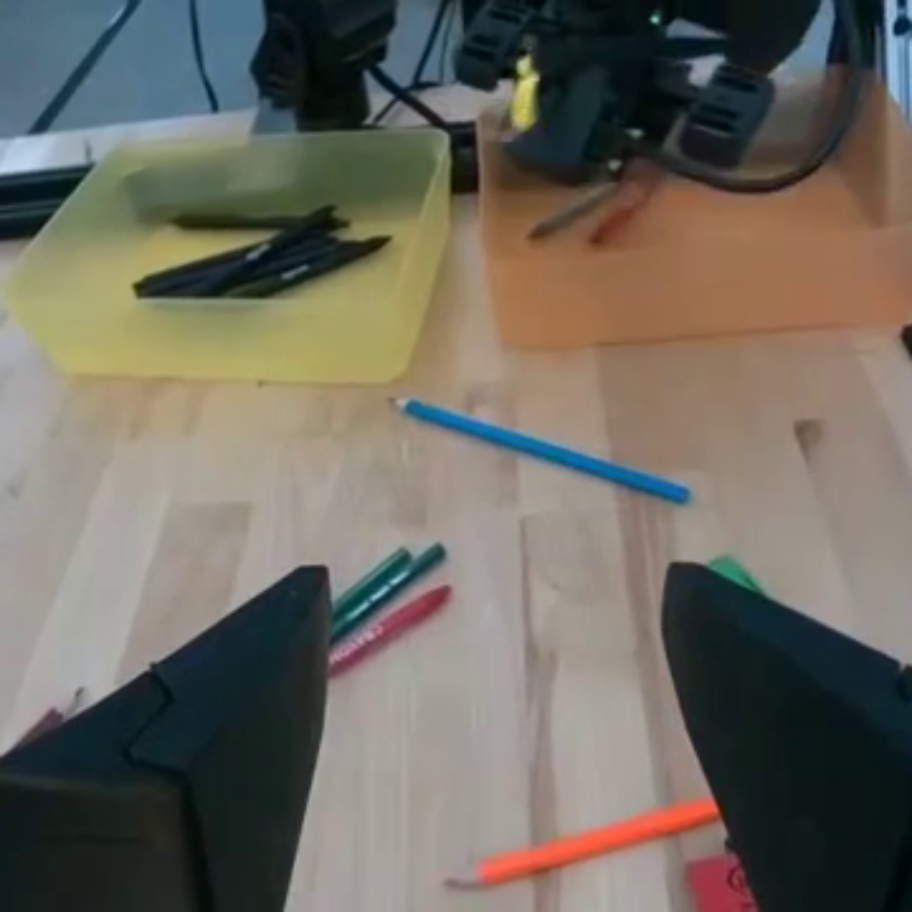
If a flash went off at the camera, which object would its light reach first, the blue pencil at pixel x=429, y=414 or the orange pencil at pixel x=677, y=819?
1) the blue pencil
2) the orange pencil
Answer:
2
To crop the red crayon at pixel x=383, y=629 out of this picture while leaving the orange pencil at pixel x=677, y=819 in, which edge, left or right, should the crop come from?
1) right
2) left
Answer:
2
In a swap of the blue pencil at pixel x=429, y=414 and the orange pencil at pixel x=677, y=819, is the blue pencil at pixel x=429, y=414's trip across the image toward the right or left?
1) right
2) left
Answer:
1
